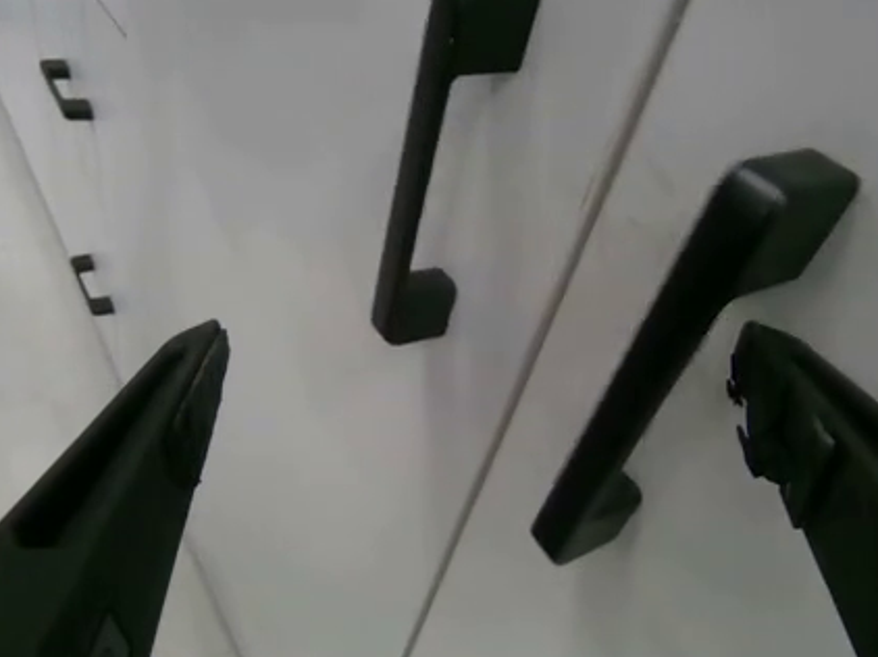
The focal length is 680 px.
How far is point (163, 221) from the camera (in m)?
0.44
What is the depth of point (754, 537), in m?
0.13
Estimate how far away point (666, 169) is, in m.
0.12
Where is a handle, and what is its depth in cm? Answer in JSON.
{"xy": [779, 202], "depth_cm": 8.9}
